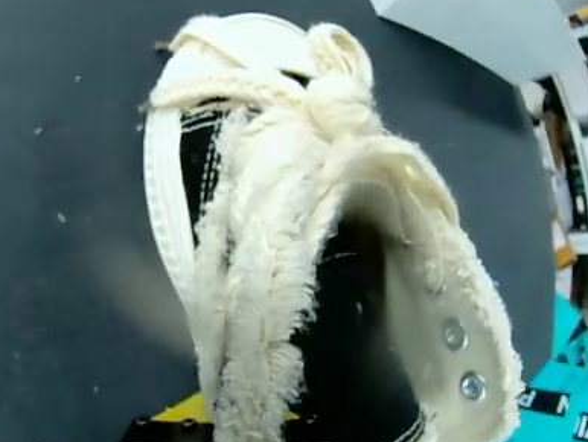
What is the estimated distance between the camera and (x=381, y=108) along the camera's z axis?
0.661 feet

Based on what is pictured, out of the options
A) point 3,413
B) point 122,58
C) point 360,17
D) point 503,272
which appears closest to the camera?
point 3,413

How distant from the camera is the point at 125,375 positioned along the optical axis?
0.363ft

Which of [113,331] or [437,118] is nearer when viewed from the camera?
[113,331]

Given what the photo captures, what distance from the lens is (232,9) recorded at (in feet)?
0.532

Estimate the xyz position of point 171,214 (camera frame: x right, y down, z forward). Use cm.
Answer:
(-3.8, -0.3, 9.6)

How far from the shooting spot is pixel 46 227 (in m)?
0.105

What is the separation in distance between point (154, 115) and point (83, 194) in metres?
0.046

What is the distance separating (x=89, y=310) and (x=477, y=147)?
1.035 feet

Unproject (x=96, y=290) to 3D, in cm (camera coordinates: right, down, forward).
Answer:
(-8.0, 2.7, 11.1)

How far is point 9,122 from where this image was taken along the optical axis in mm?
100

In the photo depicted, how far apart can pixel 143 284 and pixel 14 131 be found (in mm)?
96

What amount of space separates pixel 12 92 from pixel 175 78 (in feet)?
0.285

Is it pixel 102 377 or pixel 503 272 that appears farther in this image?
pixel 503 272

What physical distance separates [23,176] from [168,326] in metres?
0.094

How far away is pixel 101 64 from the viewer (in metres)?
0.124

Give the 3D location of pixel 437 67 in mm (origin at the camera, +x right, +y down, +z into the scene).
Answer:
(136, -142, 251)

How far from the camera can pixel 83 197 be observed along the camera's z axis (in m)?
0.114

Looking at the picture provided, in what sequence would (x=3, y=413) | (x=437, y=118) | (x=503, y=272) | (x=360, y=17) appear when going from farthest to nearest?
(x=503, y=272)
(x=437, y=118)
(x=360, y=17)
(x=3, y=413)

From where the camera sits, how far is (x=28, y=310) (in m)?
0.096

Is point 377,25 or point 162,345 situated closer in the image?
point 162,345

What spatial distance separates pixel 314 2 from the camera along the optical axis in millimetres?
194

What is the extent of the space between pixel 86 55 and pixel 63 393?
16.2 centimetres
